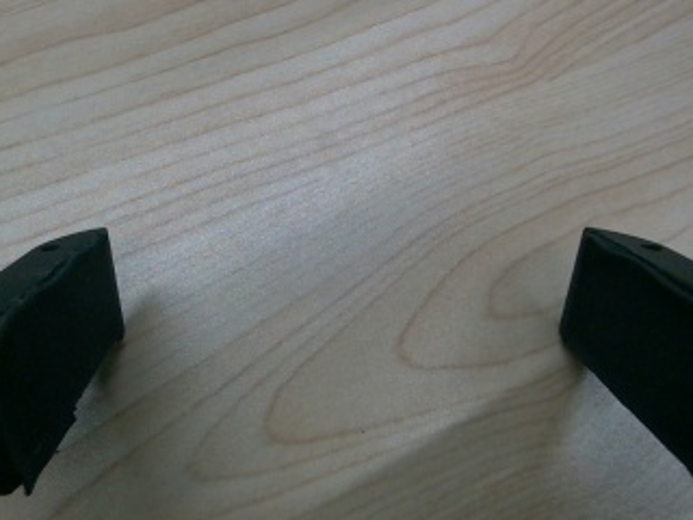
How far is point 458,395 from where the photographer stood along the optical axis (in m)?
0.09

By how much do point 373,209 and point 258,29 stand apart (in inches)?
2.47

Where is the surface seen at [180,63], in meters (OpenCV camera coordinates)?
(-0.044, -0.052, 0.120)

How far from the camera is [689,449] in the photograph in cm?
6.9

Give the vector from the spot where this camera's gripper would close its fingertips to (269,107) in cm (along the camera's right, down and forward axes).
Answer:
(-2.0, -4.1, 0.5)

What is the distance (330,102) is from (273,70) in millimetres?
18

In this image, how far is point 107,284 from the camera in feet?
0.26

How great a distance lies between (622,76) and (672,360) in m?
0.09

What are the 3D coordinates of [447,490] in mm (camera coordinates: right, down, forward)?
(18, 42, 86)

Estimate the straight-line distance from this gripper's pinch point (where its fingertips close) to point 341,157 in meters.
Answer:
0.03

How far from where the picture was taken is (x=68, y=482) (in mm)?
81

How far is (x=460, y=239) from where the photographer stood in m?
0.11

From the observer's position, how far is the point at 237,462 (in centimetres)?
8.5

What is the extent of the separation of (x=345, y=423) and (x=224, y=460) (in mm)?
24

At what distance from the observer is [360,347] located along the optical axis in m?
0.10

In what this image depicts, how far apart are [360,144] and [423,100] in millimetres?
21

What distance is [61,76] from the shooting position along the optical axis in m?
0.12

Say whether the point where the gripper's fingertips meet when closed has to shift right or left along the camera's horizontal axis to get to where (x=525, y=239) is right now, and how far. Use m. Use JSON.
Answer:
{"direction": "right", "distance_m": 0.039}

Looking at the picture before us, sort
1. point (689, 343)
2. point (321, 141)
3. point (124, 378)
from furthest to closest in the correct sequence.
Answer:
point (321, 141), point (124, 378), point (689, 343)

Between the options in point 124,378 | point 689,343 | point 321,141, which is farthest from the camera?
point 321,141

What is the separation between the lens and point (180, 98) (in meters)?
0.12

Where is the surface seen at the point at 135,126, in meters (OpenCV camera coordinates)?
(-0.052, -0.033, 0.112)

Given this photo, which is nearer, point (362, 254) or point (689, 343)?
point (689, 343)

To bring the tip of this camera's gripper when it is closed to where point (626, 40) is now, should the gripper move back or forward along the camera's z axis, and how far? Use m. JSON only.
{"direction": "forward", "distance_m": 0.023}

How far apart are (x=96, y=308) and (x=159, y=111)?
0.197ft
